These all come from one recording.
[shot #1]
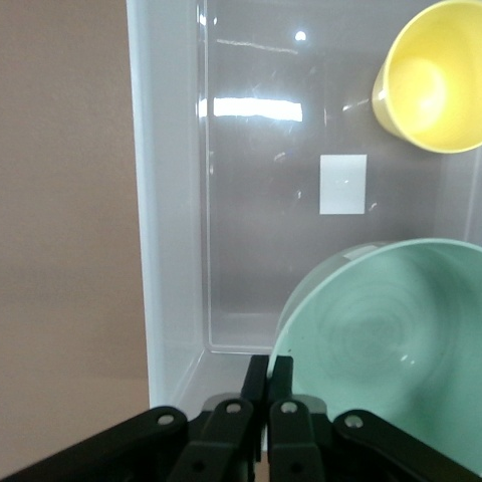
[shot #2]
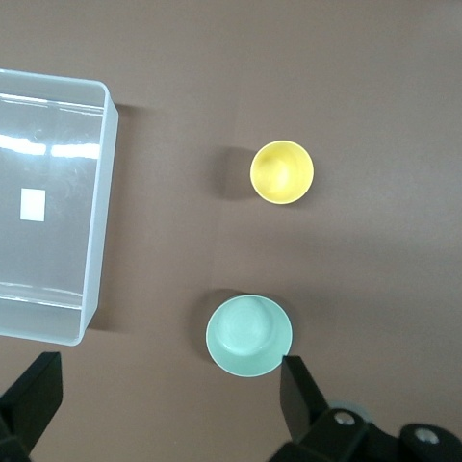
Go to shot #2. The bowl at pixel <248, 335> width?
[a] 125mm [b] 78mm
a

